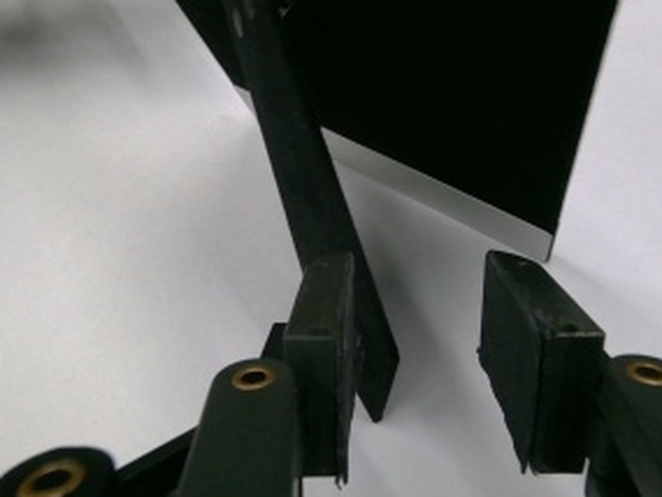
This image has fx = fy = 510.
Work out whether point (653, 481) or point (286, 75) is the more distant one.

point (286, 75)

Work out whether point (63, 45) or point (391, 219) is the more distant one.

point (63, 45)

Work out whether point (161, 63) or point (639, 245) is the more distant one.

point (161, 63)

How much distance separates the camera from point (605, 296) in millimetres?

about 181 mm

